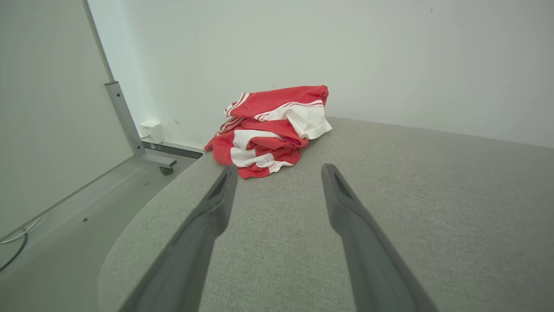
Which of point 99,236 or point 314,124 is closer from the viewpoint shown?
point 314,124

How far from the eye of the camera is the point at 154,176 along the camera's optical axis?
2.888 feet

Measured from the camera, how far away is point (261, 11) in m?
0.598

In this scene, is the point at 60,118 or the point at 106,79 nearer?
the point at 60,118

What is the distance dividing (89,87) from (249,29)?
22.37 inches

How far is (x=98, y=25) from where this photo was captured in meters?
0.670

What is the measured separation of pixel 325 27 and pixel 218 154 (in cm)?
49.5

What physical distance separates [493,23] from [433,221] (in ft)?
1.863

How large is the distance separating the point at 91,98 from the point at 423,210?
960 mm

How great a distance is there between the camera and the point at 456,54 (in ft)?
1.672

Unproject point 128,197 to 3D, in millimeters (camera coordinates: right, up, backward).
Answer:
(-571, -123, -780)

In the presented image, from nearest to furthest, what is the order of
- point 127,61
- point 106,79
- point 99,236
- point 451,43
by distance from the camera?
1. point 451,43
2. point 99,236
3. point 106,79
4. point 127,61

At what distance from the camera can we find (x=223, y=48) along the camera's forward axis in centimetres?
68.0

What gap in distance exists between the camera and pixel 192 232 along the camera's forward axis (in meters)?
0.070

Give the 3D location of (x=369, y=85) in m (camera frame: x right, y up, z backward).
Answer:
(0.269, 0.235, -0.607)

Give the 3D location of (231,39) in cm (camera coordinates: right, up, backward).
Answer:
(-14.9, 40.5, -65.8)

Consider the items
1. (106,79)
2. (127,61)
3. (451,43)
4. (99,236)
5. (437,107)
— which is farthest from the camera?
(127,61)

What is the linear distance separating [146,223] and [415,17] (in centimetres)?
72.3

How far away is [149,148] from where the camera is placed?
0.943 metres

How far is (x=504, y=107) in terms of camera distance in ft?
1.731

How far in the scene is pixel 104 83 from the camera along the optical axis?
71.1 centimetres

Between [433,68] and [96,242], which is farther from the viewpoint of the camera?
[96,242]

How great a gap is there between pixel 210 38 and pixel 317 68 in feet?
1.209
